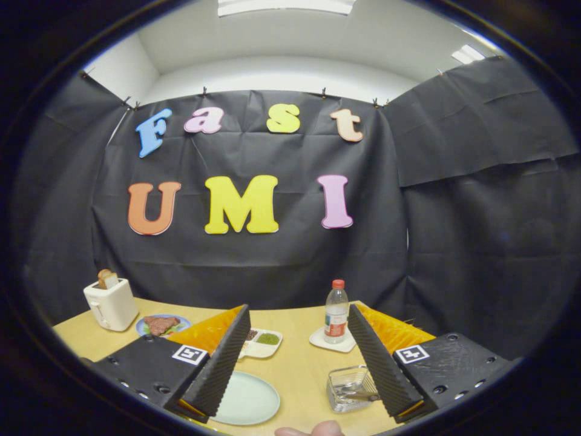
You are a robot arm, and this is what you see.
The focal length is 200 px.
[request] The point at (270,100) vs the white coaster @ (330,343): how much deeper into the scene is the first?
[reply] 0.64 m
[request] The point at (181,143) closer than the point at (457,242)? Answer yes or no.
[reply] No
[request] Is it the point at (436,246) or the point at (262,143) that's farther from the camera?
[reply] The point at (262,143)
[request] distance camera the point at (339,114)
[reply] 1.12 m
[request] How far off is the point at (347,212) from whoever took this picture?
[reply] 0.99 m
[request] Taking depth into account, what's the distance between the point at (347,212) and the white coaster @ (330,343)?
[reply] 0.74 m
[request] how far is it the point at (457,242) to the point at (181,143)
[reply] 1.52 m
